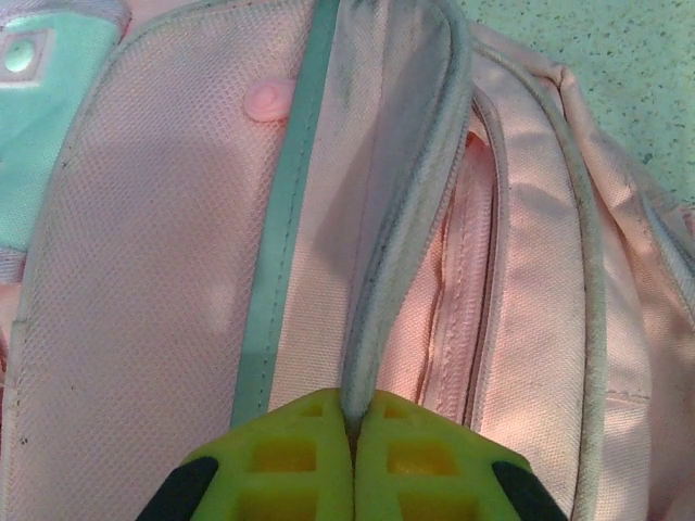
What is the true 3D distance from pixel (257, 368) to pixel (64, 296)?
[1] 2.4 inches
[2] 10.7 inches
[3] 1.1 inches
[4] 5.1 inches
Answer:
[1] 2.4 inches
From the viewpoint of this shot, is the large pink fabric student bag located at (141, 282) under 9 inches away?
[1] No
[2] Yes
Answer:
[2] Yes
Taking depth into account, what's the distance between the large pink fabric student bag located at (141, 282) and pixel (2, 166)?
[1] 1.8 inches
[2] 2.8 inches
Answer:
[2] 2.8 inches
Which is further off, pixel (507, 22) or pixel (476, 308)?
[1] pixel (507, 22)
[2] pixel (476, 308)
Answer:
[1] pixel (507, 22)
Given pixel (257, 368) and pixel (2, 166), return the one closer to the camera.
[1] pixel (2, 166)
[2] pixel (257, 368)
Answer:
[2] pixel (257, 368)
Pixel (308, 206) and pixel (507, 22): distance?
[1] 9.0 inches
[2] 4.7 inches
Answer:
[1] 9.0 inches
Check whether the distance from the camera to pixel (308, 206) exceeds 2 inches.
[1] No
[2] Yes
Answer:
[2] Yes
